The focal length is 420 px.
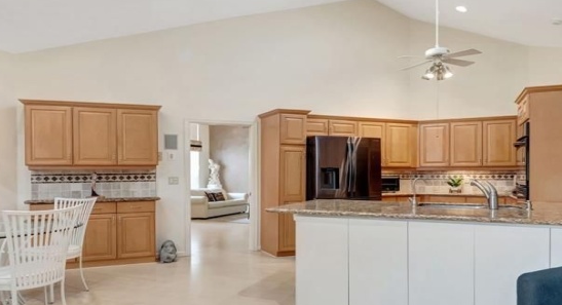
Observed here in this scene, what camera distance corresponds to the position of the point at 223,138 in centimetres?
1265

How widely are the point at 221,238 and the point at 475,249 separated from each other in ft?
16.9

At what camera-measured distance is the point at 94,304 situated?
11.9 ft

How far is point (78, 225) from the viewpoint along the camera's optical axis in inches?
138

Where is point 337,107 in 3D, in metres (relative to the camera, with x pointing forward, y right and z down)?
(6.74, 0.88, -0.70)

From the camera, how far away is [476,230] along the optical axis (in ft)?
9.39

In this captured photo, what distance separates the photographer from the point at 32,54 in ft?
17.1

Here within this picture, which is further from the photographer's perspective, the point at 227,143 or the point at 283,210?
the point at 227,143

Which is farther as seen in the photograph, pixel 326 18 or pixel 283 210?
pixel 326 18

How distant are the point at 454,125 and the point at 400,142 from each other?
0.85m

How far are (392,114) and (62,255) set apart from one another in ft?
17.9

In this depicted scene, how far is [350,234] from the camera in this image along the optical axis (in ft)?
10.5

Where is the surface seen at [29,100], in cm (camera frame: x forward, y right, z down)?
(490, -295, -61)

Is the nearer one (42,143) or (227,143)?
(42,143)

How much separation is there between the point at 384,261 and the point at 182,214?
3.50m

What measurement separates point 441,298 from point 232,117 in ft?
13.2

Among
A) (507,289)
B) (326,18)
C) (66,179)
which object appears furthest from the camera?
(326,18)

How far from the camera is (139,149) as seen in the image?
5.38 m

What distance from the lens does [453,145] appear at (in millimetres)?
6720

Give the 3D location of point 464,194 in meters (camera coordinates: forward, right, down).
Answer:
(6.81, 2.92, 0.68)

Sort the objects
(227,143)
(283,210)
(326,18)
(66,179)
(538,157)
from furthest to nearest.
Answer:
1. (227,143)
2. (326,18)
3. (66,179)
4. (538,157)
5. (283,210)

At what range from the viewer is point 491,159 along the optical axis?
21.1ft

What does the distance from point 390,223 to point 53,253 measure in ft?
8.29
